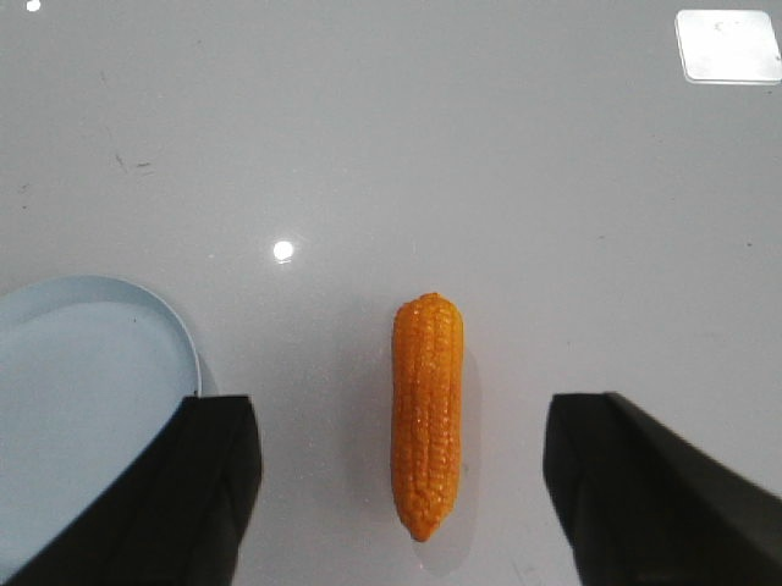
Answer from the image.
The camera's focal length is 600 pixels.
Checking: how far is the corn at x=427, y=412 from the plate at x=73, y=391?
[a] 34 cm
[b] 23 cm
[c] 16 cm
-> b
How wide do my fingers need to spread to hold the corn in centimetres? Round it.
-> 4 cm
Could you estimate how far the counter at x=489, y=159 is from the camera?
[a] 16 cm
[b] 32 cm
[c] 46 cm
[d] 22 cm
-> c
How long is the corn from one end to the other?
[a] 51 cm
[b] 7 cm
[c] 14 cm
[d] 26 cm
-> c
